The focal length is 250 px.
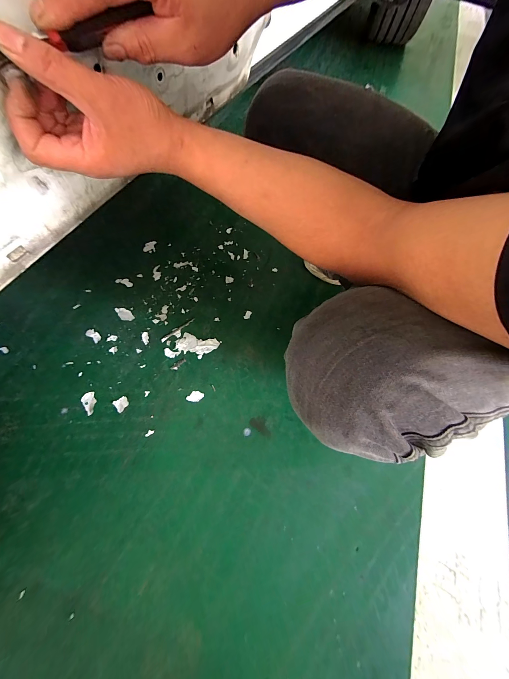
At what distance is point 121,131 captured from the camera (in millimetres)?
216

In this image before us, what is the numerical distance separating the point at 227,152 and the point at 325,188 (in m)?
0.101

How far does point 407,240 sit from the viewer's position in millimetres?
205

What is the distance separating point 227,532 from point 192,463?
14.1cm

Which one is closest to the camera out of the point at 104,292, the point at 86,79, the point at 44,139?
the point at 86,79

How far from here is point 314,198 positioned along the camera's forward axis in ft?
0.811

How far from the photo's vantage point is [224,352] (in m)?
0.615

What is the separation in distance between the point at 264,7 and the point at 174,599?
78.1cm

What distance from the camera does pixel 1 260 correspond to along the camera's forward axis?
0.299m

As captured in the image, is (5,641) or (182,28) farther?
(5,641)

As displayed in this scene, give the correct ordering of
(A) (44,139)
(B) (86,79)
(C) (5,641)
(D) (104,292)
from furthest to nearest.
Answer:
1. (D) (104,292)
2. (C) (5,641)
3. (A) (44,139)
4. (B) (86,79)

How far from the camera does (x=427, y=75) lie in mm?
1134

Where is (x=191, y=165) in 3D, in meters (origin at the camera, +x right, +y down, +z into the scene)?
(-0.062, -0.171, 0.248)

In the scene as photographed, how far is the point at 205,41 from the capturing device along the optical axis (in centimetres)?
21.4

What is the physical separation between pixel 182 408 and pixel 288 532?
31.8 cm

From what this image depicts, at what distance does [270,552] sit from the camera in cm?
46.1

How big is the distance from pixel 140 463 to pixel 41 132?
0.534 m

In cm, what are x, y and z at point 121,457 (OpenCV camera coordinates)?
(-27.7, 24.5, 52.4)

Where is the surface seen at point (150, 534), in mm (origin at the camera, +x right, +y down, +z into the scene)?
(-192, 362, 467)

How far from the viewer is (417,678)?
39.1 centimetres

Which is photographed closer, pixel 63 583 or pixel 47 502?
pixel 63 583

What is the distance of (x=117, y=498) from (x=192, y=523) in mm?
155

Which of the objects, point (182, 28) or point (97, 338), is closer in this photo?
point (182, 28)
